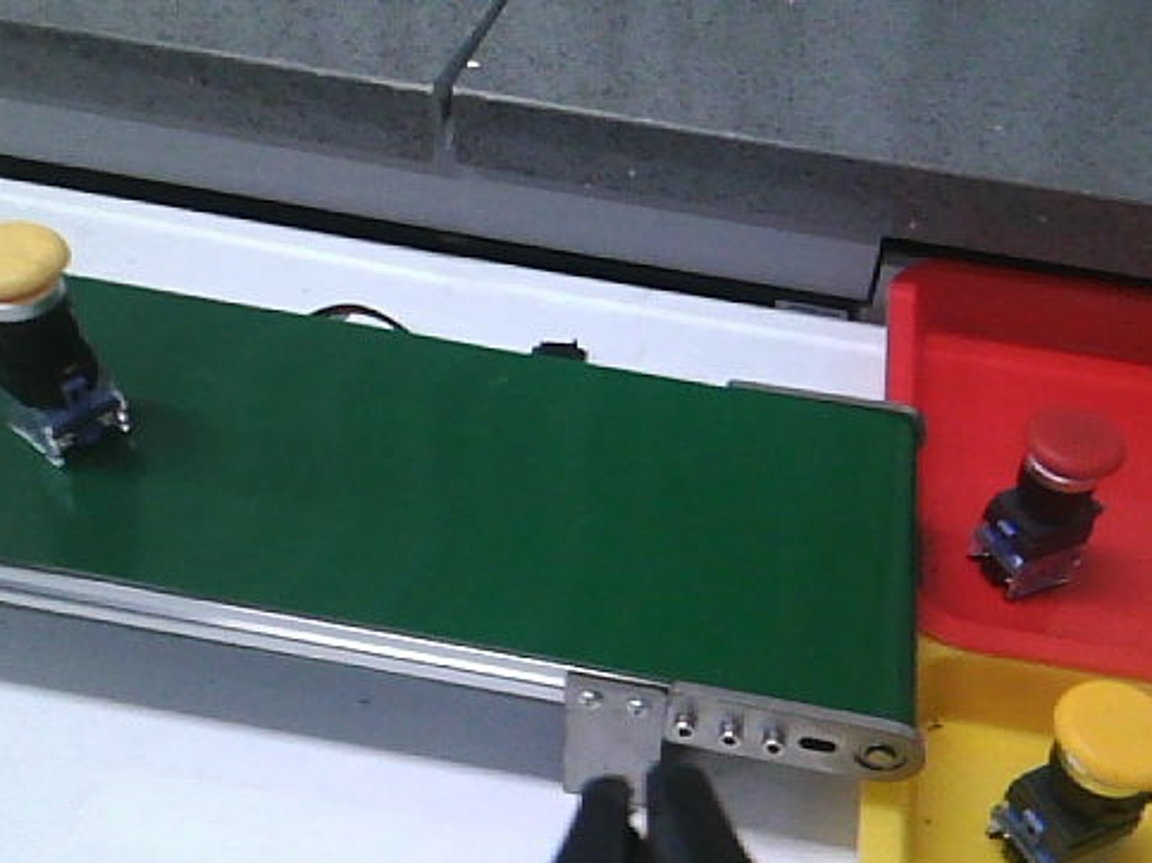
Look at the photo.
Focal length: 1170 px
### If the yellow button at pixel (3, 261) and the red button at pixel (1074, 442) traded places, would the yellow button at pixel (3, 261) end up to the left or right of the red button at pixel (1074, 442)?
1) right
2) left
1

### If this photo were rotated 180 degrees, which side of the red button at pixel (1074, 442) would the yellow button at pixel (3, 261) be on: left or right?
1) left
2) right
2

